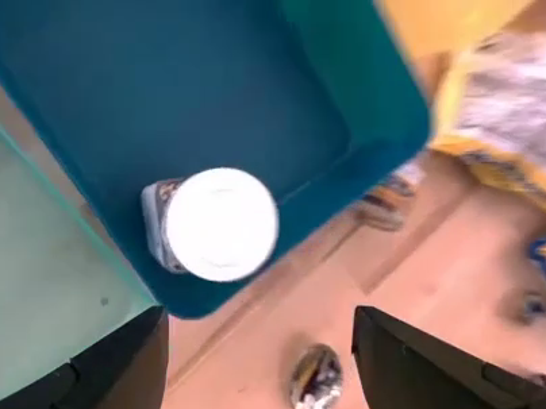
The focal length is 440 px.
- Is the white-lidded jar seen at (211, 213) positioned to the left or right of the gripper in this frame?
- left
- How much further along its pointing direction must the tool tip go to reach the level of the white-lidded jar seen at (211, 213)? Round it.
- around 3 in
